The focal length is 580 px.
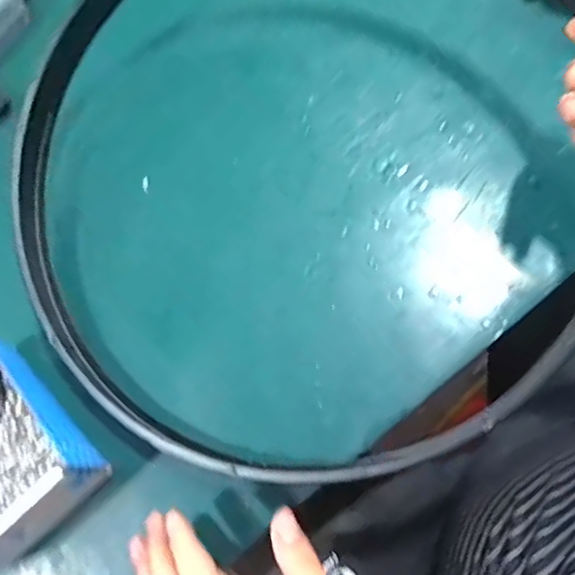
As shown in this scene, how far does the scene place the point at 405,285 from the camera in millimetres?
461

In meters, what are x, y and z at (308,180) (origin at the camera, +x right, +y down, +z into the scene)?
(0.019, -0.091, 0.502)

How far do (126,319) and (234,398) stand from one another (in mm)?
105

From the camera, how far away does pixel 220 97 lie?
527 mm

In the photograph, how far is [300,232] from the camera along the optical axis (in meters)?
0.488

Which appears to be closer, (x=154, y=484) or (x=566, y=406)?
(x=154, y=484)

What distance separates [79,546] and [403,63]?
1.530 ft

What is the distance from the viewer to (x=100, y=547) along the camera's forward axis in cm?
42.1

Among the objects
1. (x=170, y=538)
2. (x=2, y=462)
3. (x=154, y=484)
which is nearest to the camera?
(x=170, y=538)

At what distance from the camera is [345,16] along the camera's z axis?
0.527 m

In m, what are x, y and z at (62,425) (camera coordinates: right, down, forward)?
(-0.157, 0.098, 0.417)

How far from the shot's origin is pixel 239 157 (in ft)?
1.680

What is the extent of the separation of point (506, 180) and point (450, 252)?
0.256 ft

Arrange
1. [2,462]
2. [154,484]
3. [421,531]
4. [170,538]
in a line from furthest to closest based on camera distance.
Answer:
[421,531], [154,484], [2,462], [170,538]

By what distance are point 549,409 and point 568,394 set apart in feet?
0.089

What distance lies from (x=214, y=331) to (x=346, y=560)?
0.239m

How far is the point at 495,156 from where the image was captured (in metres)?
0.478

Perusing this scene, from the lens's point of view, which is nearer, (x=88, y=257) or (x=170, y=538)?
(x=170, y=538)

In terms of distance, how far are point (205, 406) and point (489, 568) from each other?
9.12 inches

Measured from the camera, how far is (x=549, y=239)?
449mm

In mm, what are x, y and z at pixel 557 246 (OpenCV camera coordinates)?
(213, -32, 444)

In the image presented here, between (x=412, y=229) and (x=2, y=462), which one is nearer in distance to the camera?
(x=2, y=462)

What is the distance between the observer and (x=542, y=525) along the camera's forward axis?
36.2 centimetres
